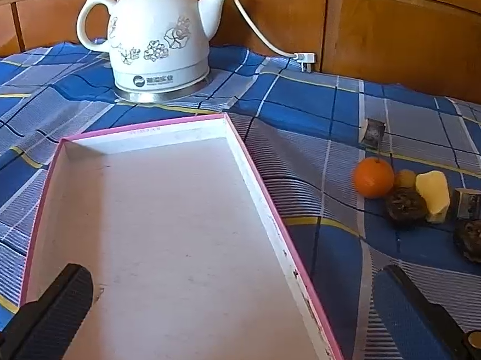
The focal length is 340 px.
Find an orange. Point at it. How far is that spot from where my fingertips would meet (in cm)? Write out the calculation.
Where the fingertips would meet: pixel (231, 254), depth ≈ 13.1 cm
Orange: pixel (373, 174), depth ≈ 29.5 cm
Forward = object depth − fingertip depth = 29.5 − 13.1 = 16.4 cm
Right of the fingertips ≈ 13.2 cm
Down from the fingertips ≈ -2.8 cm
Distance = √(forward² + right² + down²) = √(16.4² + 13.2² + (-2.8)²) = 21.2 cm
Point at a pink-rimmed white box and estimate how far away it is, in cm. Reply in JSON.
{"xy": [205, 335], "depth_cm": 19.6}
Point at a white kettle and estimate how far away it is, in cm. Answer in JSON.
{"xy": [159, 31], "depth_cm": 40.5}
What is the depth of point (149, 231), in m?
0.267
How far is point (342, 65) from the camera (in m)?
0.560
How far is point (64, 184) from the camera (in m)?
0.307
